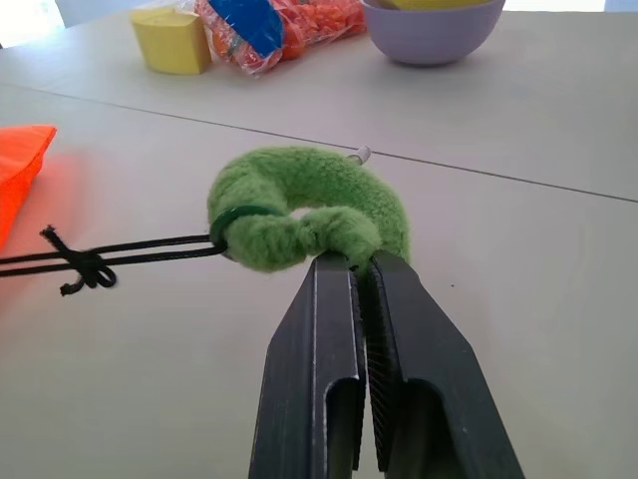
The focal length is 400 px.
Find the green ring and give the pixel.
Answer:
(299,210)

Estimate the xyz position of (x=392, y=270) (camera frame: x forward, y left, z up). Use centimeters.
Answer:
(7.8, -1.5, -0.6)

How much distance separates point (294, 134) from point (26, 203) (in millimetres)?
187

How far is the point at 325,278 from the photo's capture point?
76 millimetres

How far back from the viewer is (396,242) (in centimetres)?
10.4

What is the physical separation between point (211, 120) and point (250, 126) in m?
0.040

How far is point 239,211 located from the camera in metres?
0.102

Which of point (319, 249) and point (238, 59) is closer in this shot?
point (319, 249)

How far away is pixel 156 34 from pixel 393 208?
0.405m

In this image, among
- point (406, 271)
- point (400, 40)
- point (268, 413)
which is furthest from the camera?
point (400, 40)

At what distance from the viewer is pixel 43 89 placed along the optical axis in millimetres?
444

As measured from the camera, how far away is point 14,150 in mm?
263

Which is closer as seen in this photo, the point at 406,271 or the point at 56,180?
the point at 406,271

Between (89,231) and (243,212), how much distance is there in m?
0.166

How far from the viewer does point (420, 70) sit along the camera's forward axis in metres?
0.367

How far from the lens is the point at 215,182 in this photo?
112 millimetres

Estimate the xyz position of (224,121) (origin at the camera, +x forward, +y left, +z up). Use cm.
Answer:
(32.6, 7.4, 9.8)

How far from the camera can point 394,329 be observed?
6.5cm
